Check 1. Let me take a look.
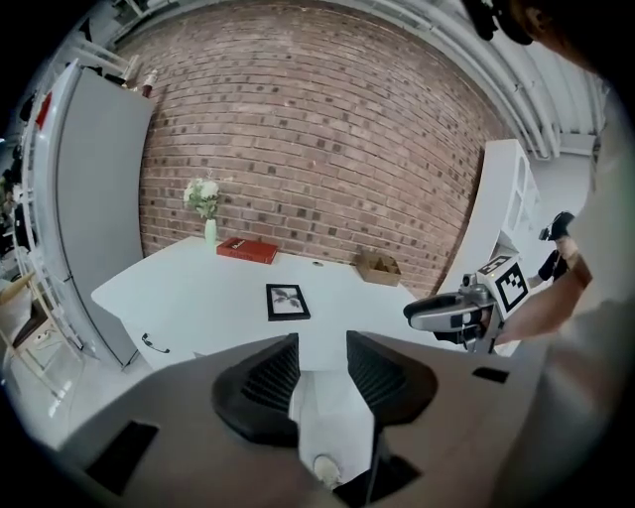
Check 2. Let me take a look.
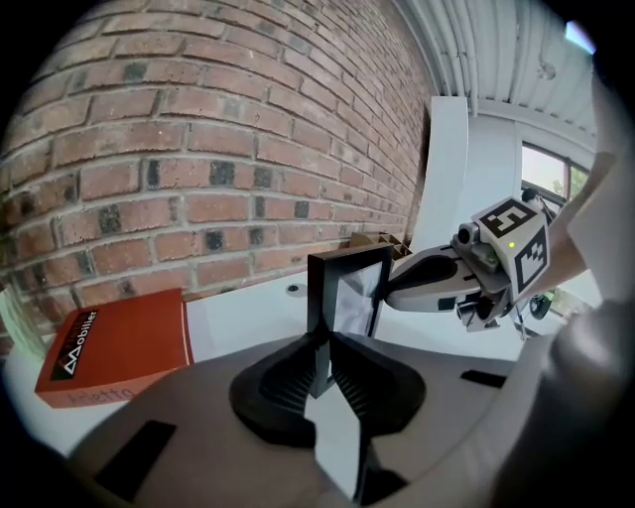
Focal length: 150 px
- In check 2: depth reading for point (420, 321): 0.27 m
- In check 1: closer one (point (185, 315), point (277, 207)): point (185, 315)
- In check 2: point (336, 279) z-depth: 0.10 m
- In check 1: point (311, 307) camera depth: 0.44 m
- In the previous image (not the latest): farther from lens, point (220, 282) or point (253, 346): point (220, 282)
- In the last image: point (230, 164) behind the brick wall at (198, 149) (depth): 0.04 m
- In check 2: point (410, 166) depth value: 0.75 m
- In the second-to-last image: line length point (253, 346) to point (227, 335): 0.28 m
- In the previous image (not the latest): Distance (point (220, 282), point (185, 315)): 0.17 m
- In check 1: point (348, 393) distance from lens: 0.27 m
